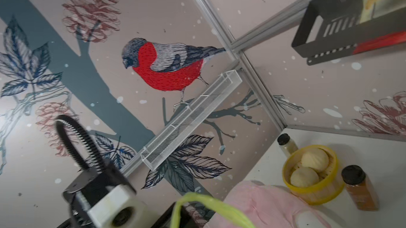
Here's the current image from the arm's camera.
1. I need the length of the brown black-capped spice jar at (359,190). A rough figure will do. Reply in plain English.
My estimate is 11 cm.
